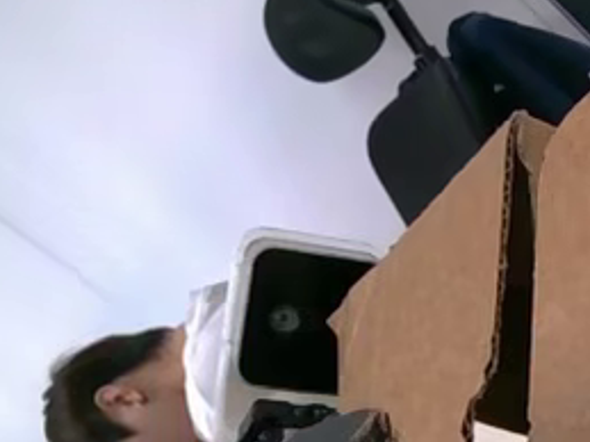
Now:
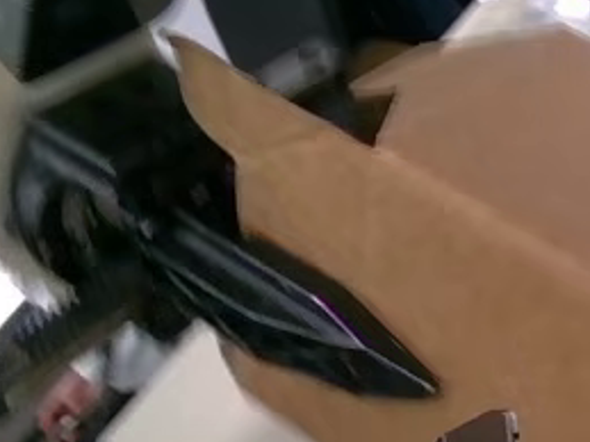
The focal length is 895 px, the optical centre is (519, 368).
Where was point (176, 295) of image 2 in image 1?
moved
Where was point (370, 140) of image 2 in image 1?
moved
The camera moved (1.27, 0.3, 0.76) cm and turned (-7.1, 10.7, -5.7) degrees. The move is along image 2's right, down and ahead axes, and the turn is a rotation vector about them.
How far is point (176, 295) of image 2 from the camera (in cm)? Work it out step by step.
In image 1: it moved, so can't triangulate
Depth by eye ≈ 19.9 cm
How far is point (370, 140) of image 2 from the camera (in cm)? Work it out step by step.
In image 1: it moved, so can't triangulate
Depth by eye ≈ 16.3 cm
